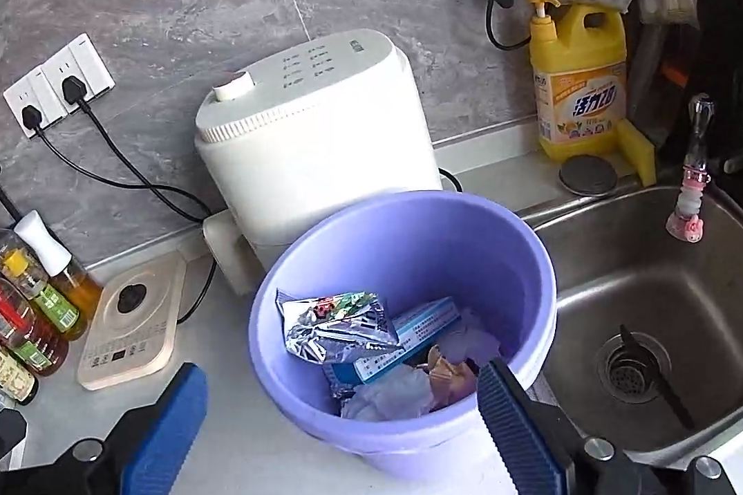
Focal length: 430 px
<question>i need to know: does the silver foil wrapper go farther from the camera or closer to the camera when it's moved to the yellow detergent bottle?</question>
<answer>Farther</answer>
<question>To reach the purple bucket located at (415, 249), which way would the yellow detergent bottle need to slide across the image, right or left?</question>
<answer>Left</answer>
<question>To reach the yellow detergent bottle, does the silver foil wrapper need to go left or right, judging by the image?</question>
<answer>Right</answer>
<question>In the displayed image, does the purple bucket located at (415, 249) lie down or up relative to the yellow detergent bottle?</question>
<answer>Down</answer>
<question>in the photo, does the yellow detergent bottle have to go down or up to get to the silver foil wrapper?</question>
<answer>Down</answer>
